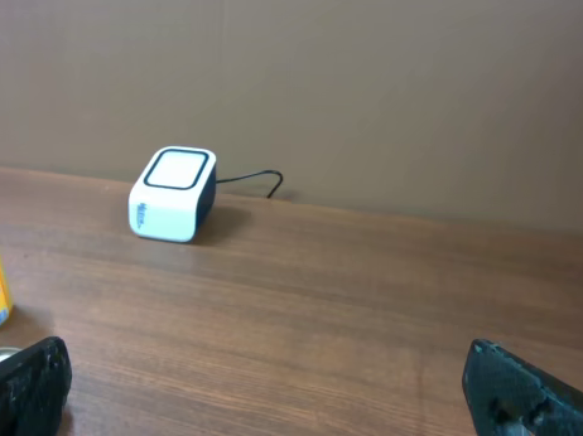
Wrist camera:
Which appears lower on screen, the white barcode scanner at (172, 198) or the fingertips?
the fingertips
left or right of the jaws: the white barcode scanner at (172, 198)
left
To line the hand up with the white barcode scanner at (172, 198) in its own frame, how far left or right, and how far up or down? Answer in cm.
12.0 cm to the left, 12.8 cm down
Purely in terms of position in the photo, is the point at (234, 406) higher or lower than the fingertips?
lower
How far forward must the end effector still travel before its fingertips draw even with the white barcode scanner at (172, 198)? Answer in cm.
39.1 cm
